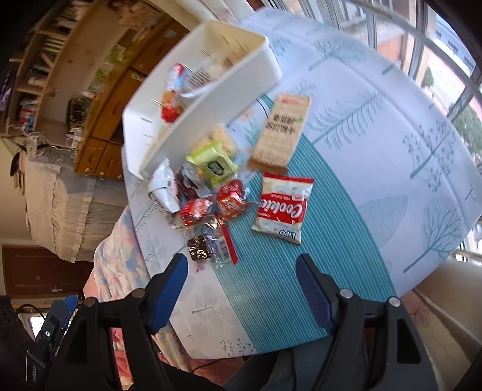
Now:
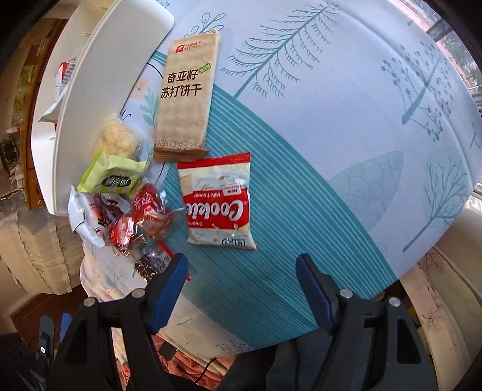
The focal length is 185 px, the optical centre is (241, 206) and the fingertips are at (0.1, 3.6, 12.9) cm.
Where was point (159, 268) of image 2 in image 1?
[211, 249]
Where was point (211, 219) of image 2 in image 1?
[277, 214]
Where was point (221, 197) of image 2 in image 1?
[289, 200]
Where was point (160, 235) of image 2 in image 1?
[229, 218]
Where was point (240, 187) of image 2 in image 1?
[304, 197]
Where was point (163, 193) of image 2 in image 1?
[247, 188]
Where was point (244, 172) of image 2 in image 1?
[308, 189]
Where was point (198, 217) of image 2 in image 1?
[269, 210]
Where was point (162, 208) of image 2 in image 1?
[244, 197]
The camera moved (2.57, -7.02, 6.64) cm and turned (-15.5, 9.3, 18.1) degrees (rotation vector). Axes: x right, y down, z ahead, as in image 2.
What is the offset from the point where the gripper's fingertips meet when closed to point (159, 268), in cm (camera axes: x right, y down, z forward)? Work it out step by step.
Same point in image 1: (211, 249)
Lens distortion: too large to triangulate
Estimated depth ≈ 21.2 cm
Right of the camera ≈ -10.6 cm
Down from the camera ≈ 8.0 cm
From the fingertips = (right, down, depth) − fingertips = (-10.6, 8.0, 21.2) − (0.1, 3.6, 12.9) = (-10.7, 4.4, 8.3) cm
Between the fingers? no
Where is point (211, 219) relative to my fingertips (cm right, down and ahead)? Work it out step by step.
Same point in image 1: (277, 214)
Lens distortion: small
Without the rotation = (277, 214) rotated by (15.5, -9.3, -18.1) degrees = (240, 157)
Parallax in y = 157 − 219 = -62 px
Pixels from centre = 157 − 206 = -49 px
Depth = (focal length × move down − pixels from centre × move ahead) / parallax = (185 × (-7.02) − (-49) × 6.64) / (-62) = (-1298.7 − (-325.36)) / (-62) = -973.34 / (-62) = 15.7 cm
Right of the camera = (x − centre x) × depth / focal length = (211 − 241) × 15.7 / 185 = -2.5 cm
Down from the camera = (y − centre y) × depth / focal length = (219 − 206) × 15.7 / 185 = 1.1 cm
From the fingertips = (right, down, depth) − fingertips = (-2.5, 1.1, 15.7) − (0.1, 3.6, 12.9) = (-2.6, -2.5, 2.8) cm
Between the fingers? no
